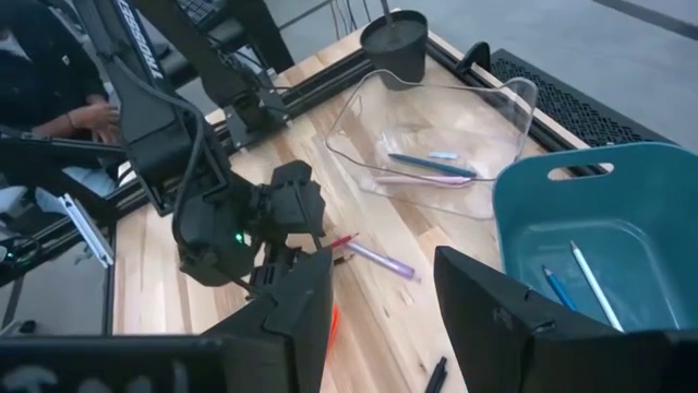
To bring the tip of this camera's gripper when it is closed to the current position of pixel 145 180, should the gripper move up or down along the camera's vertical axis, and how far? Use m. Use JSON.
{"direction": "up", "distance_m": 0.035}

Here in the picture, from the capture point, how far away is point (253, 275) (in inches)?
15.97

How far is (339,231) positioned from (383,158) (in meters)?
0.147

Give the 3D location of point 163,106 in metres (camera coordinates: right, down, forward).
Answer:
(-0.171, -0.085, 0.323)

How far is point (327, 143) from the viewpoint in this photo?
2.152 feet

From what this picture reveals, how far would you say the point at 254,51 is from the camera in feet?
3.215

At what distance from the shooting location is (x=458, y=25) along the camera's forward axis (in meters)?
2.186

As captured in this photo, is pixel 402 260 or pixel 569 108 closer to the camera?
pixel 402 260

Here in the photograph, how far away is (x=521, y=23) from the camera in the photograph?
2.007 metres

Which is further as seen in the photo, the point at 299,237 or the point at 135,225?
the point at 135,225

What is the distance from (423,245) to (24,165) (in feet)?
2.177

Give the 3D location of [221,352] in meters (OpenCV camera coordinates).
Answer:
(-0.014, 0.017, 0.038)

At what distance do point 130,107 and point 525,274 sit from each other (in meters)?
0.454

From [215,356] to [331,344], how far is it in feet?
1.461

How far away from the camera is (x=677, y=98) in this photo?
4.674 feet

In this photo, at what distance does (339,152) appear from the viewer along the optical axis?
632mm

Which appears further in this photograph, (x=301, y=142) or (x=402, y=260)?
(x=301, y=142)

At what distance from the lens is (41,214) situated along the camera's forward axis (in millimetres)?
1310

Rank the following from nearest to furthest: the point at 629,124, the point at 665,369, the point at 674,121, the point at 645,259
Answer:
1. the point at 665,369
2. the point at 645,259
3. the point at 629,124
4. the point at 674,121

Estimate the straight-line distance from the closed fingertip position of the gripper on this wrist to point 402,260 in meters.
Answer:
0.383

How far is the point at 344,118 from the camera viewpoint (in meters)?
0.684

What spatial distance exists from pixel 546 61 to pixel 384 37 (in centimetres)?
153.0

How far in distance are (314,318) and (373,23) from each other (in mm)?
674

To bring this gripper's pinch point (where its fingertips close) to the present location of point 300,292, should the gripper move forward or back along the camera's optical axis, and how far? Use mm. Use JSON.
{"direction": "back", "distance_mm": 34}

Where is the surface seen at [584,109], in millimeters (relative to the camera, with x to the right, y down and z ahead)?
(567, -215, 848)

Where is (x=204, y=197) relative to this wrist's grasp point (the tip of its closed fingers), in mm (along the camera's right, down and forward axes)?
(-148, -20, 226)

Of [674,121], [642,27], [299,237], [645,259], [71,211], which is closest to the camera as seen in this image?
[645,259]
